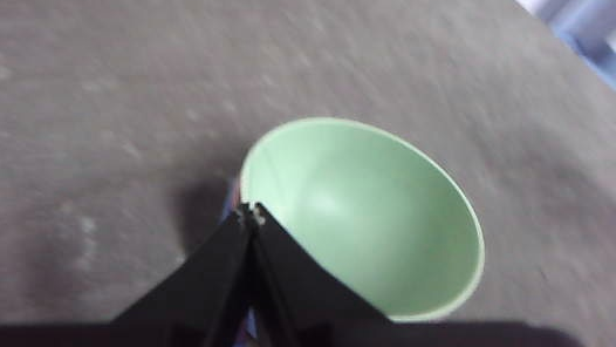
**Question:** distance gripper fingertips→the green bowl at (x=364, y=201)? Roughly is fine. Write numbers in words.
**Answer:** twenty-eight centimetres

